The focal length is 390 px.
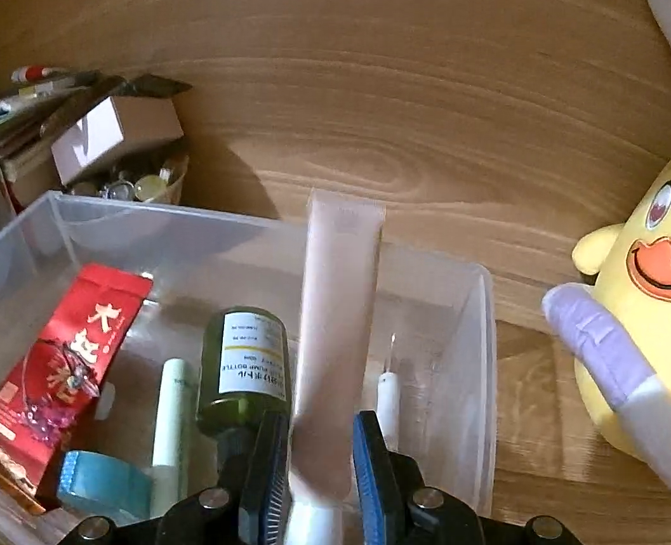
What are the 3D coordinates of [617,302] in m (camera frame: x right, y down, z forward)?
(0.137, 0.009, 0.154)

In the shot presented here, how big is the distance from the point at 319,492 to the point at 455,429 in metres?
0.058

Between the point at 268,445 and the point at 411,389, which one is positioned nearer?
the point at 268,445

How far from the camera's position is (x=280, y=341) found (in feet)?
0.559

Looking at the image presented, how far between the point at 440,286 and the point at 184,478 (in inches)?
5.53

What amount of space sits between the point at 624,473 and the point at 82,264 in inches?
14.68

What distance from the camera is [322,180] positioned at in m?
0.281

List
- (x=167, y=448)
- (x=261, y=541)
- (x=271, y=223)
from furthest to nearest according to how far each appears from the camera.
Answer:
(x=271, y=223), (x=167, y=448), (x=261, y=541)

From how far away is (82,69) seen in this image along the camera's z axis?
0.259 metres

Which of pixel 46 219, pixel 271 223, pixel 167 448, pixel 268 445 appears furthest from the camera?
pixel 46 219

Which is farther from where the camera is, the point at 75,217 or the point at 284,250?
the point at 75,217

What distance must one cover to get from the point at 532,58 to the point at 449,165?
94 millimetres

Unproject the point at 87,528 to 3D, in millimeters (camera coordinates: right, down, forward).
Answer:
(-49, 48, 53)

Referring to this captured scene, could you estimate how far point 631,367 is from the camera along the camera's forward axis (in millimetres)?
122

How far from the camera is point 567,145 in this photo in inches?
8.36

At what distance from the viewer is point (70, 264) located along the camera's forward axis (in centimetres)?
22.5

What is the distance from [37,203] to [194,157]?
0.439ft

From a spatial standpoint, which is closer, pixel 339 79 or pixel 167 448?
pixel 167 448

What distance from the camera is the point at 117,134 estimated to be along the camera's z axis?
212 mm

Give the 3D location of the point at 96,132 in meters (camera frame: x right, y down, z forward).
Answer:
(-0.154, -0.098, 0.213)

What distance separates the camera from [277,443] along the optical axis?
97 mm

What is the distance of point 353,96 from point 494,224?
0.425 ft

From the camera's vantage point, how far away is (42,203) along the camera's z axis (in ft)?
0.633
